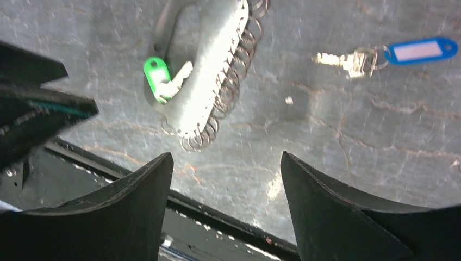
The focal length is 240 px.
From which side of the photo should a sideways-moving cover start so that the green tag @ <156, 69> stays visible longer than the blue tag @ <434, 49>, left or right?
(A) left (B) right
B
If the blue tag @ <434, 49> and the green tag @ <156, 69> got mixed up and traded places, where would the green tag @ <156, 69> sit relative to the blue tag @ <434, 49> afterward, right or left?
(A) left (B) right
B
